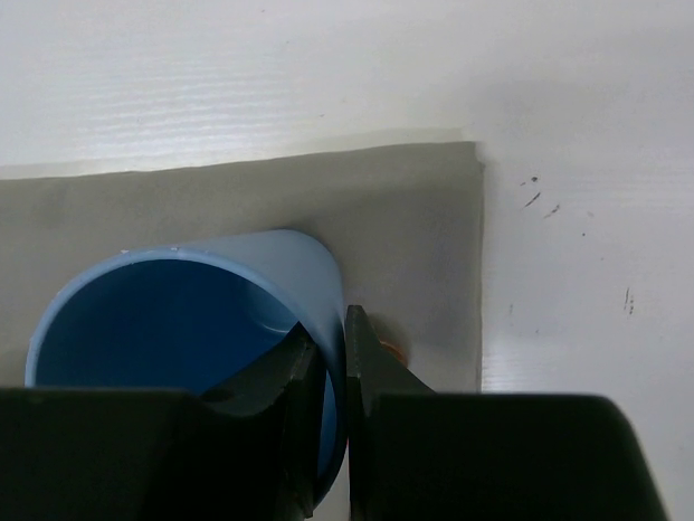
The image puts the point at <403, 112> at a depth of 9.5 inches.
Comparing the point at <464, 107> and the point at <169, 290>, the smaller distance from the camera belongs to the point at <169, 290>.
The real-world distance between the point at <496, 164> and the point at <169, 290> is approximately 7.2 inches.
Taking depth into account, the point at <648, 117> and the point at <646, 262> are 3.2 inches apart.
